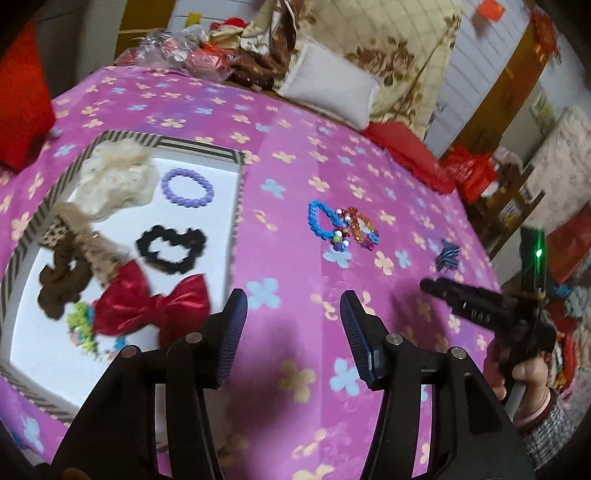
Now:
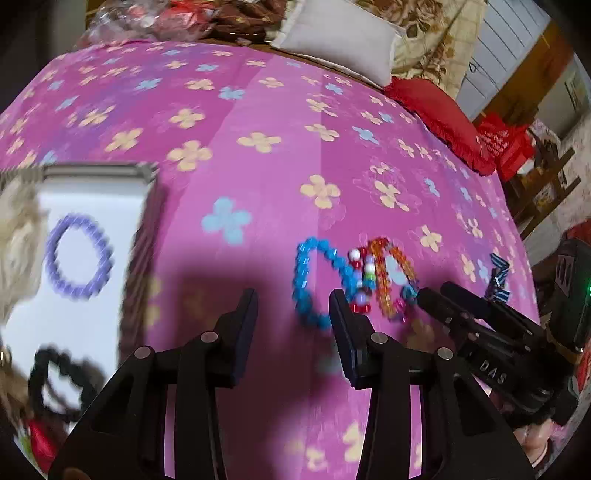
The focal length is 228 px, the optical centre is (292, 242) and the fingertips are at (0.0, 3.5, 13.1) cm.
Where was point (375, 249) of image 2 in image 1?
[350, 211]
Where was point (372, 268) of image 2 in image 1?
[348, 218]
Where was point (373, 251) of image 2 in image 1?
[348, 211]
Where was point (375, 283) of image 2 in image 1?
[350, 225]
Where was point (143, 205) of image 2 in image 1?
[238, 174]
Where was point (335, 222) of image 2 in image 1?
[327, 197]
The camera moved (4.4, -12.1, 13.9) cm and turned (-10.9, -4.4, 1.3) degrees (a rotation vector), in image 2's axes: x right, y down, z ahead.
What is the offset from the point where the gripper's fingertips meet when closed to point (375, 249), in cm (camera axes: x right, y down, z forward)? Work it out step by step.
Match in image 1: (350, 211)
Lens distortion: small
Without the rotation = (350, 211) rotated by (10.9, 4.4, -1.3) degrees = (371, 162)
Parallax in y = 162 - 249 = -87 px
Pixels from centre = 162 - 242 = -80 px
Depth = (focal length * move down - pixels from centre * move ahead) / parallax = (228 * (-12.1) - (-80) * 13.9) / (-87) = (-2758.8 - (-1112)) / (-87) = -1646.8 / (-87) = 18.9 cm
Right of the camera ≈ 7.3 cm
Down from the camera ≈ 0.6 cm
From the fingertips = (right, down, depth) - fingertips = (7.3, 0.6, 18.9) - (0.0, 3.5, 13.1) = (7.3, -2.9, 5.8) cm
Between the fingers? no
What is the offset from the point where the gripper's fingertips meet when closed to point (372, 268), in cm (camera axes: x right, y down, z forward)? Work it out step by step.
Match in image 1: (348, 218)
Lens distortion: small
Without the rotation = (348, 218) rotated by (10.9, 4.4, -1.3) degrees = (369, 170)
Parallax in y = 170 - 268 = -98 px
Pixels from centre = 170 - 242 = -72 px
Depth = (focal length * move down - pixels from centre * move ahead) / parallax = (228 * (-12.1) - (-72) * 13.9) / (-98) = (-2758.8 - (-1000.8)) / (-98) = -1758 / (-98) = 17.9 cm
Right of the camera ≈ 6.7 cm
Down from the camera ≈ 2.2 cm
From the fingertips = (right, down, depth) - fingertips = (6.7, 2.2, 17.9) - (0.0, 3.5, 13.1) = (6.7, -1.3, 4.8) cm
Between the fingers? no
